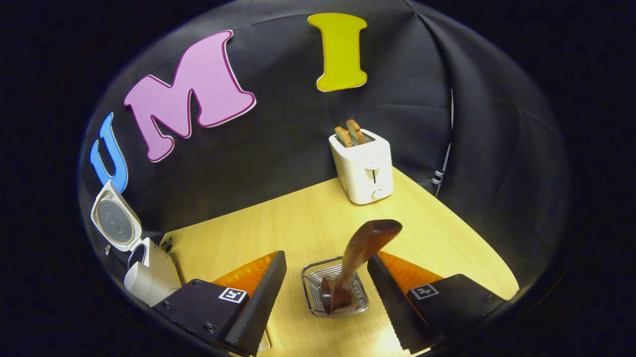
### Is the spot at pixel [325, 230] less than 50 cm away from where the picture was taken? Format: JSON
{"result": true}

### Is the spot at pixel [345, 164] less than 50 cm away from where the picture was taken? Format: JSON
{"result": true}

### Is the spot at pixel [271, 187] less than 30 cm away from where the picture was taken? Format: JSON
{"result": false}

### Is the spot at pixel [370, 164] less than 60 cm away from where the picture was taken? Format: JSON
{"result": true}

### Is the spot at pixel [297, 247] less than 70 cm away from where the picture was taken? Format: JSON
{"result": true}

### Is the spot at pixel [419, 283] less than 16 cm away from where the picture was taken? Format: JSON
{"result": true}

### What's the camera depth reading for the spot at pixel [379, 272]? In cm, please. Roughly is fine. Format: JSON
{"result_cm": 10}

